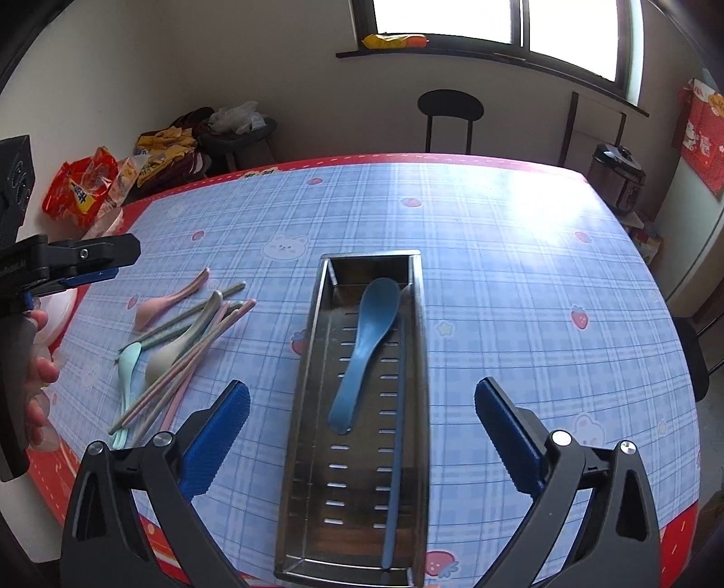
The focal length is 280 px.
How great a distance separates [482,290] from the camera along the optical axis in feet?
0.901

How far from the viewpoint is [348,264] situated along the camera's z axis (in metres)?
0.276

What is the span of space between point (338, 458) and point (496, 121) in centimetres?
131.8

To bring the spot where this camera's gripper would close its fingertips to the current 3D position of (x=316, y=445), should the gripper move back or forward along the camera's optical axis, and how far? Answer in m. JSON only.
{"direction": "forward", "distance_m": 0.073}

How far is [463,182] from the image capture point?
1.328ft

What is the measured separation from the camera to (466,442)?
0.189 metres

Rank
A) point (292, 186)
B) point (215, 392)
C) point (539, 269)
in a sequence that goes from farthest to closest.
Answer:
point (292, 186) > point (539, 269) > point (215, 392)

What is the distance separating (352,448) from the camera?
7.81 inches

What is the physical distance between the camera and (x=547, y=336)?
230 mm

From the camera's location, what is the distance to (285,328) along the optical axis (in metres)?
0.276

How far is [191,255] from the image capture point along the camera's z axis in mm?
378

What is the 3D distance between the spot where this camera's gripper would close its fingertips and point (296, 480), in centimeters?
10.4

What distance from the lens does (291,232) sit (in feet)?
1.214

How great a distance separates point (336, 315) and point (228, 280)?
16.3cm

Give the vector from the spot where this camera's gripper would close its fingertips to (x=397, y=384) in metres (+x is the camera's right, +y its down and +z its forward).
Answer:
(0.030, 0.034, 0.098)

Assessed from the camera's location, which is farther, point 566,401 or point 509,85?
point 509,85

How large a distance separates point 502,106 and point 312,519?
138.0 cm

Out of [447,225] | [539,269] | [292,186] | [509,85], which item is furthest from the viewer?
[509,85]

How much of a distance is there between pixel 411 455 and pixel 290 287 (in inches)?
8.49

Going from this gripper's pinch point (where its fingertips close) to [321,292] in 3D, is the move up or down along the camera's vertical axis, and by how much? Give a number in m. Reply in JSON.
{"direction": "up", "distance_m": 0.044}

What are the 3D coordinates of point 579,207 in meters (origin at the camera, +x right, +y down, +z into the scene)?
(0.374, -0.159, 0.346)

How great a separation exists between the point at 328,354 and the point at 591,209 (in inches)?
19.30

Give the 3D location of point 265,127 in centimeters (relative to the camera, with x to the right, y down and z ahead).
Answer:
(-36.8, -67.3, 88.7)

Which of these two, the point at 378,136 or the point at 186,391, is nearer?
the point at 186,391

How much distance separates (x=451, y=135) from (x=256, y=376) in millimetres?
1177

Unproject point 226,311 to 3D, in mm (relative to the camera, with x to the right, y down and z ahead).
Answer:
(-152, 13, 292)
